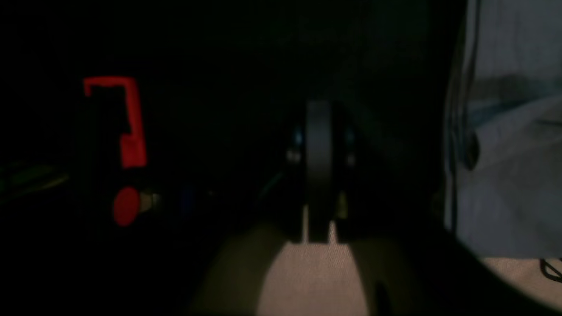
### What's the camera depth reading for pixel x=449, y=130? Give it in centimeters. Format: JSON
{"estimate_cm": 16.7}

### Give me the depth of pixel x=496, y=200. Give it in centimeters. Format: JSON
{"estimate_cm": 17.0}

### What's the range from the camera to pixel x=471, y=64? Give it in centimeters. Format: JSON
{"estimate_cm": 15.5}

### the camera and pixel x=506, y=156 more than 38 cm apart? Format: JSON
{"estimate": false}

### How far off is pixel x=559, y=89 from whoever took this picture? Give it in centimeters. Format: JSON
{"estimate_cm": 14.8}

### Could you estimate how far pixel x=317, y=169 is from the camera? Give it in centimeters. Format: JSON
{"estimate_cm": 9.4}

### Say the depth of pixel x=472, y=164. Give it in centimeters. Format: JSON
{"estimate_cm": 16.4}

